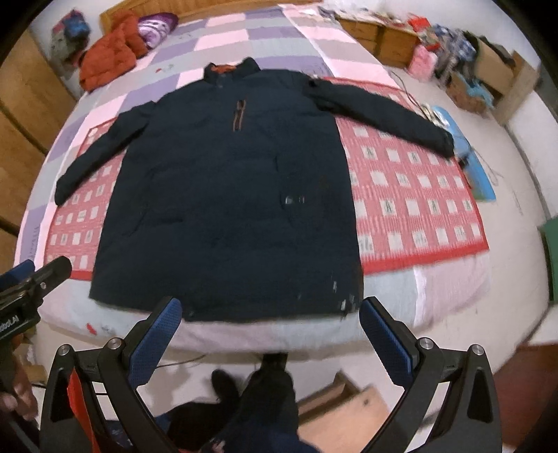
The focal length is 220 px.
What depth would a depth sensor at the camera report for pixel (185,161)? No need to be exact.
19 inches
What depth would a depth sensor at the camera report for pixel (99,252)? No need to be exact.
16 inches
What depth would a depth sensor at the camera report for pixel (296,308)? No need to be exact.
14 inches
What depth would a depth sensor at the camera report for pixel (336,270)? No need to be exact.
15 inches
